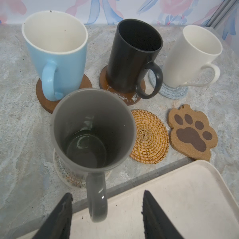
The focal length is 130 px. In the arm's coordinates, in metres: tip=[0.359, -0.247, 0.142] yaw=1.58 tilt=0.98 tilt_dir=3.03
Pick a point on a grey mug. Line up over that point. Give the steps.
Grey mug: at (92, 132)
Going straight down, the gripper lands at: (99, 200)
Offset right in the picture ≈ 0.000 m
Offset up in the picture ≈ 0.095 m
Picture right, in the arm's axes = (cos(yaw), sin(yaw)) = (cos(1.58), sin(1.58)) = (-0.009, 1.000)
Picture up, in the arm's axes = (-sin(yaw), cos(yaw)) = (-1.000, -0.009)
Move = offset right × picture right + offset up × picture up = 0.000 × (-0.009, 1.000) + 0.095 × (-1.000, -0.009) = (-0.095, -0.001) m
Goal = tip + move = (0.359, -0.247) + (-0.095, -0.001) = (0.264, -0.248) m
Length of the move = √((-0.095)² + (-0.001)²) = 0.095 m
Lined up before the move (within 0.02 m)? 0.095 ≥ 0.02, so no
